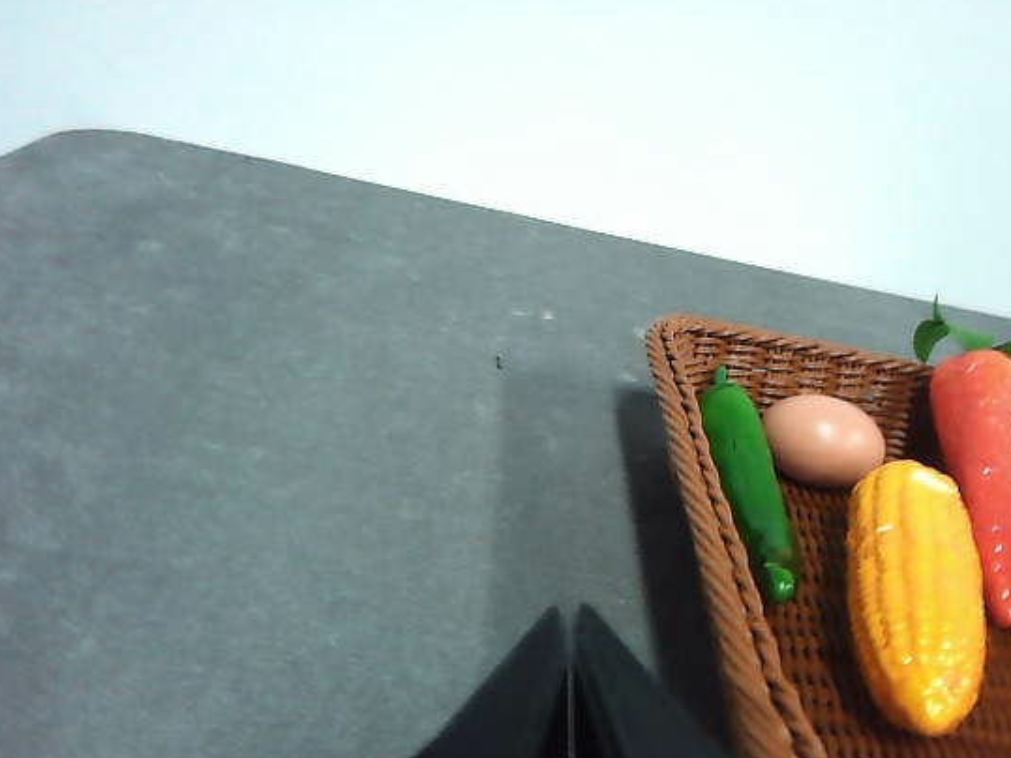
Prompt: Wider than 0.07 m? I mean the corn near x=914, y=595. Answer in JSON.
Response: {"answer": false}

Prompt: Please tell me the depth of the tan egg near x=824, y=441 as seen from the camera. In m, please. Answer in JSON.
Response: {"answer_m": 0.399}

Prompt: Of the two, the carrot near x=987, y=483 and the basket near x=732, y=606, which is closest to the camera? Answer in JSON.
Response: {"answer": "basket"}

